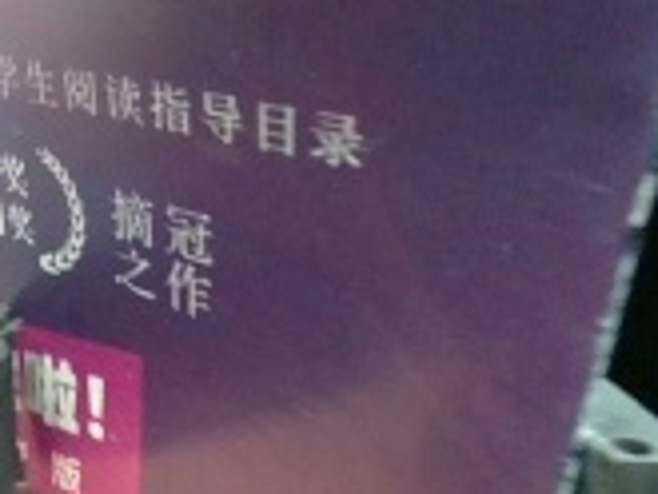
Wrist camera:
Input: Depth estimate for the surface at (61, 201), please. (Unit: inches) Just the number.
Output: 4.2
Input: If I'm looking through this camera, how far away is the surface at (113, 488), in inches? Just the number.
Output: 4.5
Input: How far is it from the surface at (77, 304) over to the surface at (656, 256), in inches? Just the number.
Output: 53.2
